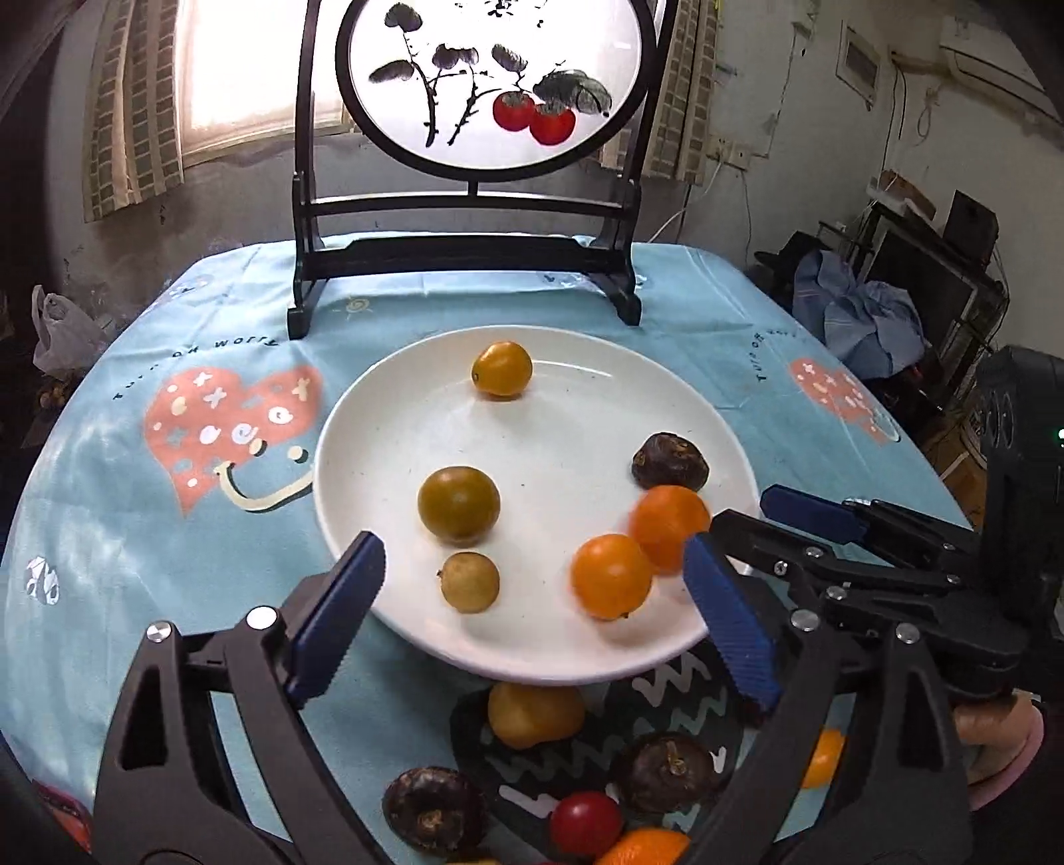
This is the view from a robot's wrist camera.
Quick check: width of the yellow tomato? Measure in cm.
4.2
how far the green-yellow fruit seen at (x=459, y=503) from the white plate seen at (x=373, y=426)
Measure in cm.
9.1
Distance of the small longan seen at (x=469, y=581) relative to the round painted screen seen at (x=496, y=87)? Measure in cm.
39.8
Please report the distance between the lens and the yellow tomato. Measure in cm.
27.3
